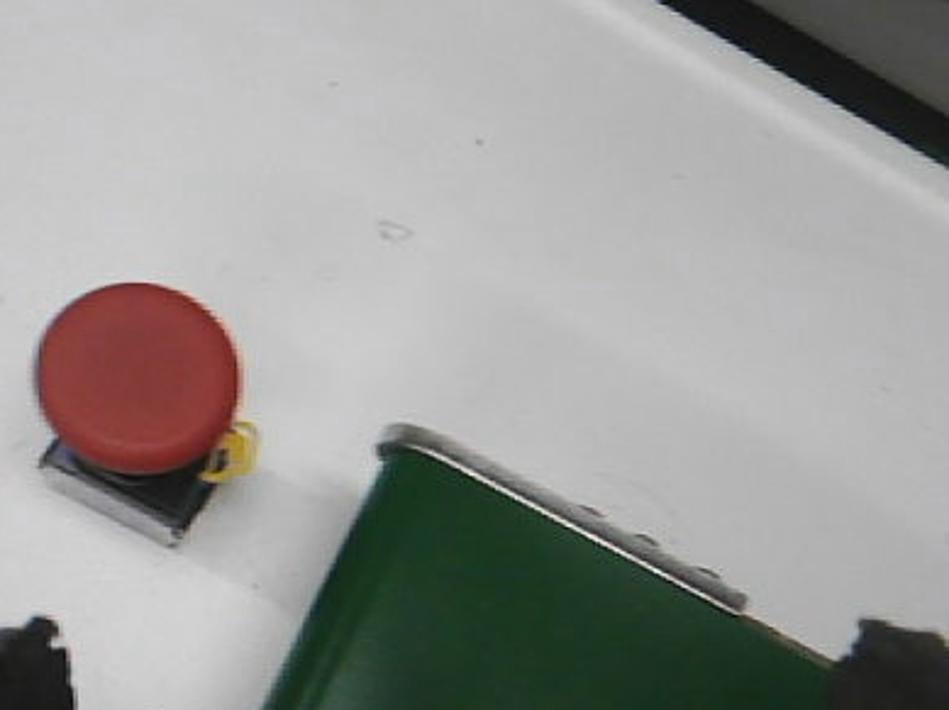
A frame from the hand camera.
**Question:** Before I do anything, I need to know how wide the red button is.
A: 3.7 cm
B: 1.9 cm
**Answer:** A

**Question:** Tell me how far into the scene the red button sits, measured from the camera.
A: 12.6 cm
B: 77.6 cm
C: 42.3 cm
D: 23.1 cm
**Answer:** D

